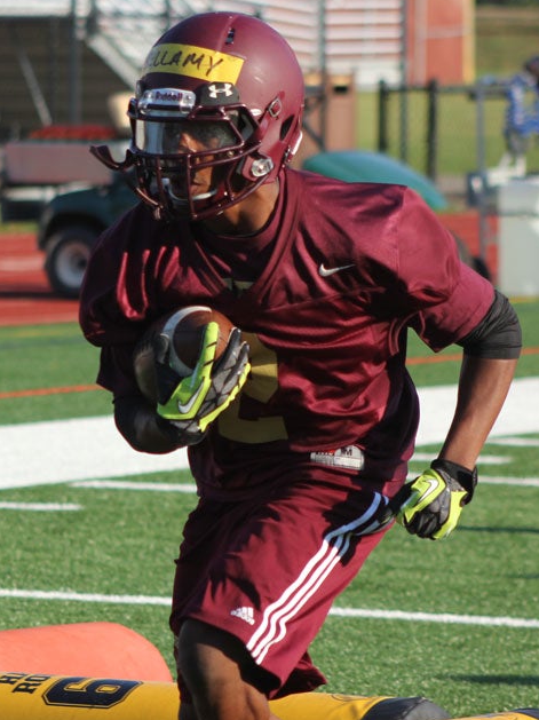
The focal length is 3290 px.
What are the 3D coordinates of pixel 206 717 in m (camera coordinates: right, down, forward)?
(-0.12, 0.69, 6.37)

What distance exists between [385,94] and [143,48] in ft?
24.3

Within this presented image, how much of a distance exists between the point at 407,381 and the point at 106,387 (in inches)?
28.5

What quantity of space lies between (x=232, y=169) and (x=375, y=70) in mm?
62267

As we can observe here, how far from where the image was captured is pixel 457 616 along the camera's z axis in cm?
1035

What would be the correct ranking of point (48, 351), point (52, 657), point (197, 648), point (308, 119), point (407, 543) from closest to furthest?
point (197, 648), point (52, 657), point (407, 543), point (48, 351), point (308, 119)

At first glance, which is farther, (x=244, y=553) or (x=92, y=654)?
(x=92, y=654)

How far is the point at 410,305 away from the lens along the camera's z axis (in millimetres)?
7172

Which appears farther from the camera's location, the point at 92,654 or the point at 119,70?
the point at 119,70

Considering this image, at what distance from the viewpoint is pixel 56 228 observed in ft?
96.9

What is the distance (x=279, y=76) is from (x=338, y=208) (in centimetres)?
34

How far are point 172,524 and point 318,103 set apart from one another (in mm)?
30370

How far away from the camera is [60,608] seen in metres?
10.5

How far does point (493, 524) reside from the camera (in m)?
12.9

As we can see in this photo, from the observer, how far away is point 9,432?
16422mm

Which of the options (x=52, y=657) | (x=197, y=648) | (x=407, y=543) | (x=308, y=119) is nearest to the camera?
(x=197, y=648)

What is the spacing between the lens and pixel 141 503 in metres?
13.4

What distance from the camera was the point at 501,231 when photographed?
97.1ft

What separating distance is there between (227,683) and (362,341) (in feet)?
3.75

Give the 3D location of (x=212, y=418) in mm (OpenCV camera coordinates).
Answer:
(-118, 120, 6774)

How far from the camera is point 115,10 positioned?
5237 cm

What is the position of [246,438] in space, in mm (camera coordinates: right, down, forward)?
(-50, 173, 7192)

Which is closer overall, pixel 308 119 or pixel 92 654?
pixel 92 654
